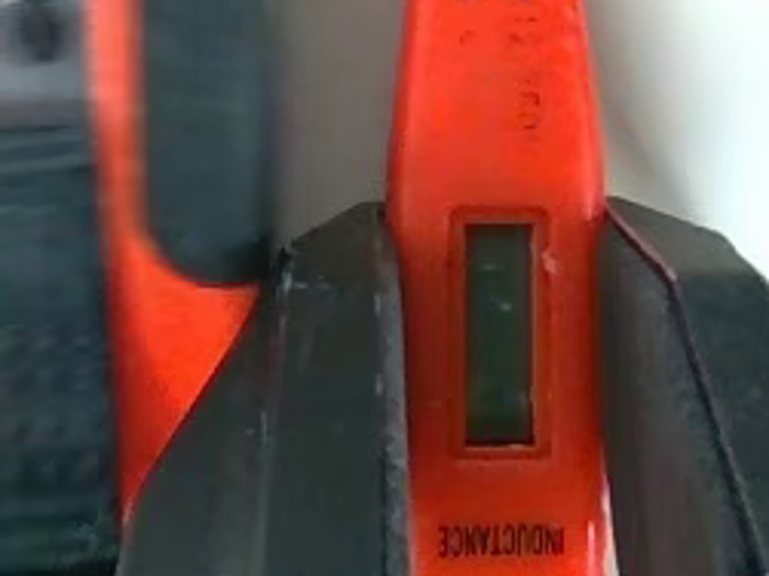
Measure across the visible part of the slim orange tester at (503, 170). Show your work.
Real size: about 1.6 cm
Edges: (387, 170), (602, 170)
Size in the image = 602 - 387 = 215 px
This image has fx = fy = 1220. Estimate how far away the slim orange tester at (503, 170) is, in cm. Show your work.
Distance = focal length * real size / size in the image = 1220 * 1.6 / 215 = 9.1 cm
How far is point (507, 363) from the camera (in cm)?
9.1
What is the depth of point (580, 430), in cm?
9.2
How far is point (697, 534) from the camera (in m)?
0.07
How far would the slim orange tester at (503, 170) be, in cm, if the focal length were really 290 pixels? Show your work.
Distance = focal length * real size / size in the image = 290 * 1.6 / 215 = 2.2 cm
